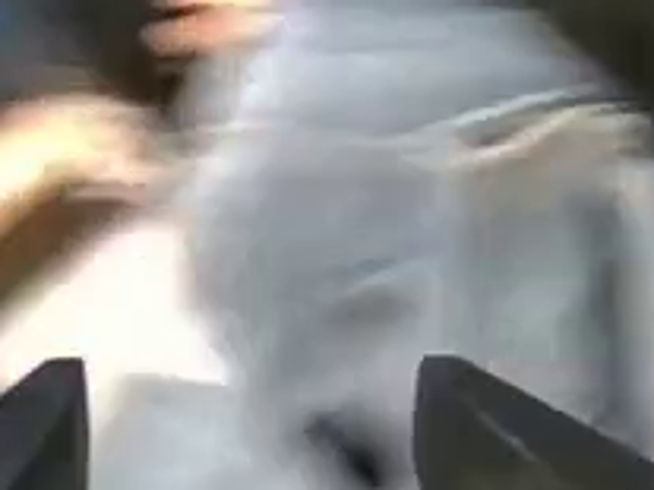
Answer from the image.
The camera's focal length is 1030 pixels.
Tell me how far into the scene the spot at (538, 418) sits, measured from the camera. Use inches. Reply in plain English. The spot at (538, 418) has a depth from the camera of 3.6 inches.
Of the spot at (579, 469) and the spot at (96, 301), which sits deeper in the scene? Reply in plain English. Of the spot at (579, 469) and the spot at (96, 301), the one farther from the camera is the spot at (96, 301).
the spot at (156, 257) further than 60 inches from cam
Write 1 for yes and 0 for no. 0
